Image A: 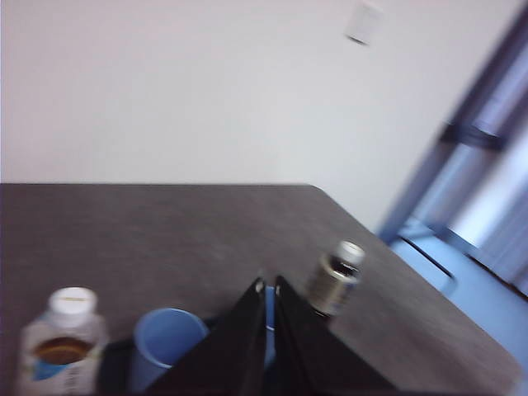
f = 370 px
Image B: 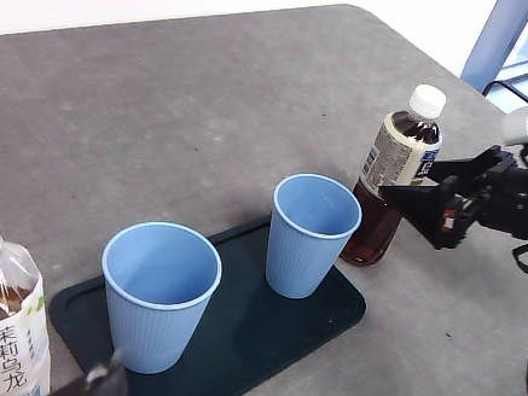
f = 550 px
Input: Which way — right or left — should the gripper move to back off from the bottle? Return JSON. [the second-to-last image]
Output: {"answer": "right"}
